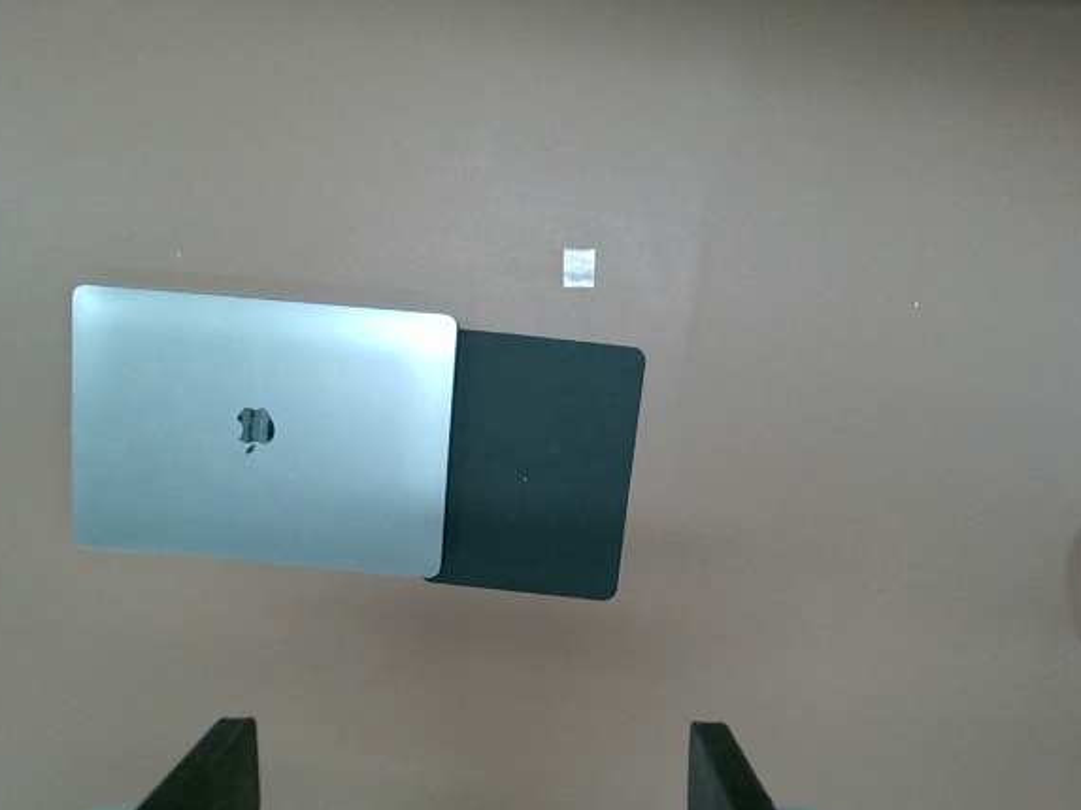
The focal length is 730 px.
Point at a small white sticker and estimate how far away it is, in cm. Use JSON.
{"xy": [576, 259], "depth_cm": 56.7}
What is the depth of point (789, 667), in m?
0.608
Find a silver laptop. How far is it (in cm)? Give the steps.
Location: (248, 429)
Opposite edges: (72, 416), (448, 446)
Span in the image = sqrt((448 - 72)^2 + (446 - 416)^2) = 377 px
True span: about 30.4 cm
Distance from the camera = focal length * true span / span in the image = 730 * 30.4 / 377 = 58.9 cm
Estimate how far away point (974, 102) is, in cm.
54.5
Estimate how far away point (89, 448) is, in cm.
58.7
